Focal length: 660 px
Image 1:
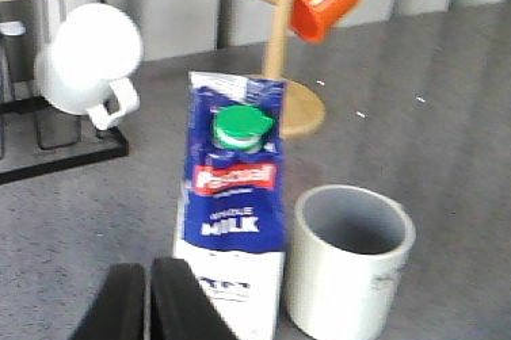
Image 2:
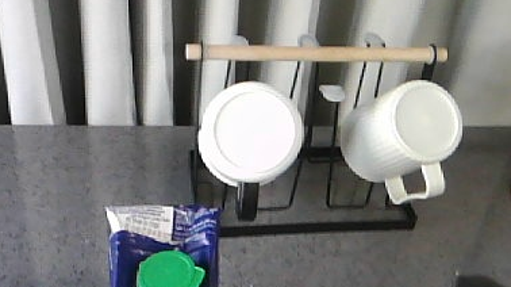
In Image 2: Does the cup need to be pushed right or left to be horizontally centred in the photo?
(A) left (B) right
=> A
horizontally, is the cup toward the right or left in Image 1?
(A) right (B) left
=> A
